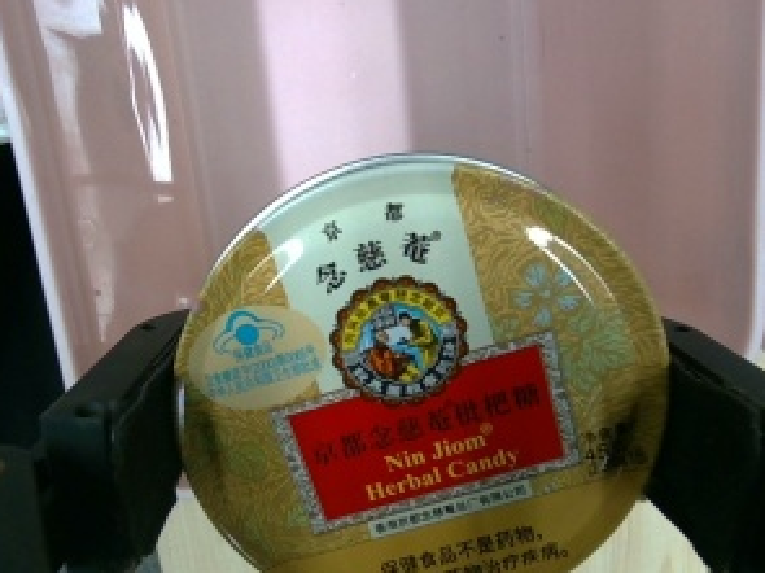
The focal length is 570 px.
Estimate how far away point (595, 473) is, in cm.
6.9
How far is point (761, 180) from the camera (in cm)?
12.2
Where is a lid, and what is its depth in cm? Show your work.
Location: (421, 359)
Edge pixels: (182, 385), (665, 385)
Apparent span = 665 - 182 = 483 px
Physical span ≈ 5.9 cm
Distance from the camera = focal length · physical span / apparent span = 570 · 5.9 / 483 = 7.0 cm
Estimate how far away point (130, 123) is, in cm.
22.9
